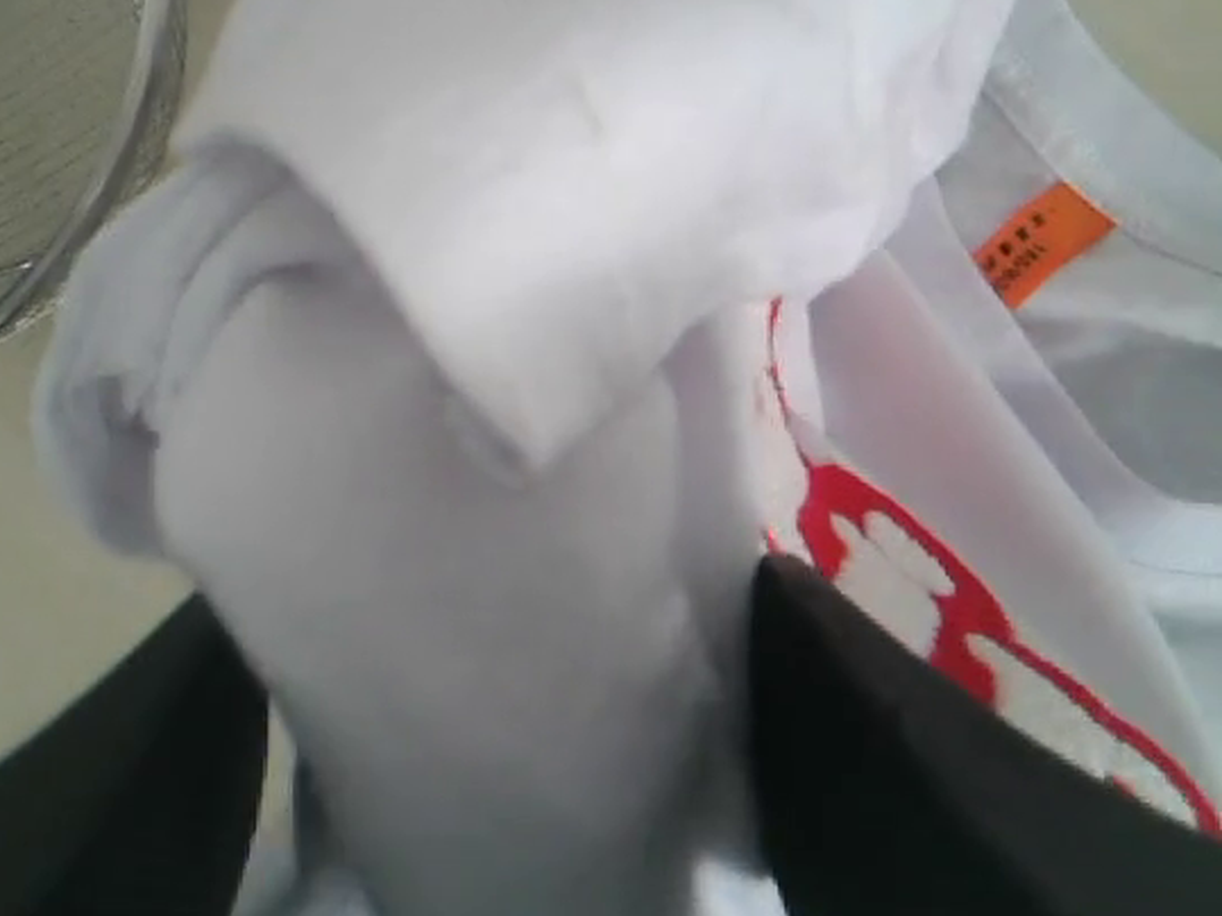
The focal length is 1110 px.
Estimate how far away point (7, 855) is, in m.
0.078
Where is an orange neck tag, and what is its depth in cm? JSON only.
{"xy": [1041, 243], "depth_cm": 24.8}
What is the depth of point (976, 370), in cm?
24.9
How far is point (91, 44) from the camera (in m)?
0.339
